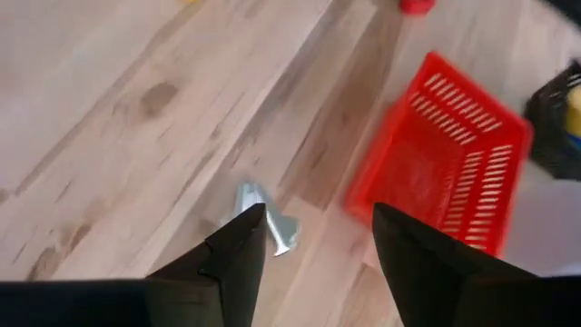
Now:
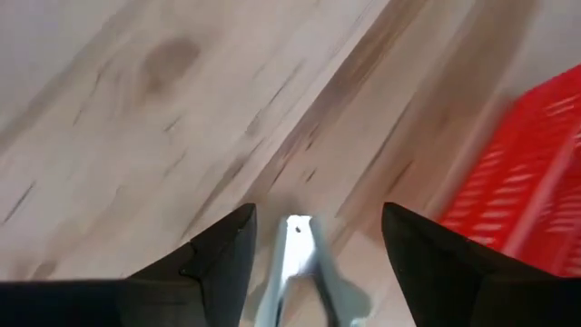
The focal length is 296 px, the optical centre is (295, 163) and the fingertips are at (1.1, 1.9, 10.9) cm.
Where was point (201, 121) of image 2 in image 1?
[180, 132]
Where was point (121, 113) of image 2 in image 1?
[128, 131]
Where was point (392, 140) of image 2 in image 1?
[311, 134]
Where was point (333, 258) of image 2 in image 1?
[279, 213]
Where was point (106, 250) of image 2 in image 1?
[123, 216]
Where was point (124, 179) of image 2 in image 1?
[132, 170]
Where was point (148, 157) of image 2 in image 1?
[147, 157]
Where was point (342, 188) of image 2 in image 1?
[280, 167]
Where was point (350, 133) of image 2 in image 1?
[282, 132]
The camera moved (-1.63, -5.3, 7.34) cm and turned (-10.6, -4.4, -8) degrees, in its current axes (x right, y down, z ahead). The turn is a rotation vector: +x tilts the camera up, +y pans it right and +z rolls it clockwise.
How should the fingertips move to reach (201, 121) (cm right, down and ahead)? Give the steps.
In image 1: (180, 132)
Lens distortion: small
Corrected for the turn = (180, 132) rotated by (10.6, 4.4, 8) degrees = (211, 62)
Disparity in y = 62 - 121 = -59 px
Pixels from centre = 62 - 163 = -101 px
Depth = (focal length * move down - pixels from centre * move ahead) / disparity = (296 * (-5.3) - (-101) * 7.34) / (-59) = (-1568.8 - (-741.34)) / (-59) = -827.46 / (-59) = 14.0 cm
Right of the camera = (x - centre x) * depth / focal length = (201 - 295) * 14.0 / 296 = -4.4 cm
Down from the camera = (y - centre y) * depth / focal length = (121 - 163) * 14.0 / 296 = -2.0 cm
Offset = (right, down, depth) - fingertips = (-4.4, -2.0, 14.0) - (1.1, 1.9, 10.9) = (-5.5, -3.9, 3.1) cm
Is that point where the fingertips would close? no
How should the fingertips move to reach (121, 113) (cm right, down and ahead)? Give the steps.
In image 1: (128, 131)
Lens distortion: small
Corrected for the turn = (128, 131) rotated by (10.6, 4.4, 8) degrees = (160, 54)
Disparity in y = 54 - 113 = -59 px
Pixels from centre = 54 - 163 = -109 px
Depth = (focal length * move down - pixels from centre * move ahead) / disparity = (296 * (-5.3) - (-109) * 7.34) / (-59) = (-1568.8 - (-800.06)) / (-59) = -768.74 / (-59) = 13.0 cm
Right of the camera = (x - centre x) * depth / focal length = (121 - 295) * 13.0 / 296 = -7.6 cm
Down from the camera = (y - centre y) * depth / focal length = (113 - 163) * 13.0 / 296 = -2.2 cm
Offset = (right, down, depth) - fingertips = (-7.6, -2.2, 13.0) - (1.1, 1.9, 10.9) = (-8.7, -4.1, 2.1) cm
Is that point where the fingertips would close? no
